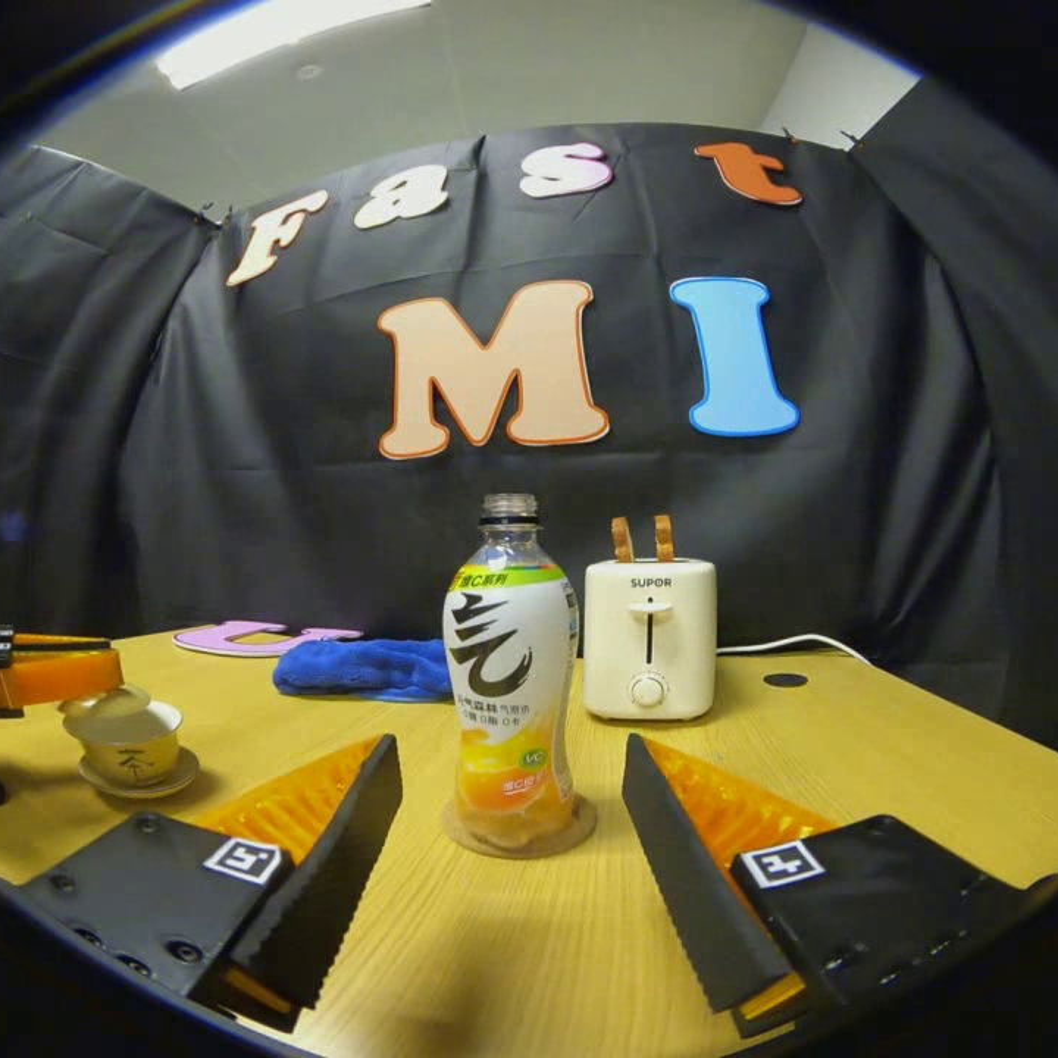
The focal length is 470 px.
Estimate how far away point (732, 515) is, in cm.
67.8
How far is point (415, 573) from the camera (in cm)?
79.0
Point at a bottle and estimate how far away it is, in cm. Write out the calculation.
Location: (509, 684)
Edge pixels: (450, 676), (572, 675)
Apparent span = sqrt((572 - 450)^2 + (676 - 675)^2) = 122 px
Actual span ≈ 6.0 cm
Distance = focal length * actual span / apparent span = 470 * 6.0 / 122 = 23.1 cm
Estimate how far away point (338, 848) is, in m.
0.079
